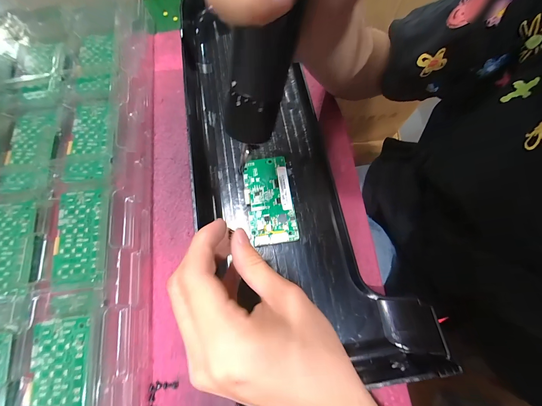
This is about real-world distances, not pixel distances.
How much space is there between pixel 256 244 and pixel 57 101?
294 mm

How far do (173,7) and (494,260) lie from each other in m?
0.55

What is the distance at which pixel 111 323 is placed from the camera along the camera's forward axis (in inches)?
8.41

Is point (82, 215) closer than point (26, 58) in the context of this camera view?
Yes

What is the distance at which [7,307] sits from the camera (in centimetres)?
21.9

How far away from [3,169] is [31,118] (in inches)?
2.55

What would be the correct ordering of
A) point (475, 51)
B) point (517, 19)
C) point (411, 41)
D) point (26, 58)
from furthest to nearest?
point (26, 58), point (411, 41), point (475, 51), point (517, 19)

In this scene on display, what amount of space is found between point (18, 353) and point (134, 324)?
8.9cm

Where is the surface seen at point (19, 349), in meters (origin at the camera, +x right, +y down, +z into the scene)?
(-0.211, 0.122, 0.204)

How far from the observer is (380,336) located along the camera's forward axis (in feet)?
0.71

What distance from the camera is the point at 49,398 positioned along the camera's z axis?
19.3cm

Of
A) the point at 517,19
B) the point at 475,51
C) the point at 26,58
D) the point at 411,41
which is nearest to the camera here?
the point at 517,19

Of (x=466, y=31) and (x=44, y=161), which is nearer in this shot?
(x=466, y=31)

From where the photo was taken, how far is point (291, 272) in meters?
0.24

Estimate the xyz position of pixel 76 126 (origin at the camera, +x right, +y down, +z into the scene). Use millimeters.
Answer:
(-220, -87, 276)

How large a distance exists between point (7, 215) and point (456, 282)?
1.620ft

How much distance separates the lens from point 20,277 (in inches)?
8.99

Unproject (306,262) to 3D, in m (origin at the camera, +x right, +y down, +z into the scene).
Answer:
(0.035, 0.059, 0.242)

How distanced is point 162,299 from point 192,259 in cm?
13.9

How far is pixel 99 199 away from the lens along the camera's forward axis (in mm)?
245

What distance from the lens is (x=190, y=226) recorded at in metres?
0.26

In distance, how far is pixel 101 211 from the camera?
24.3 cm
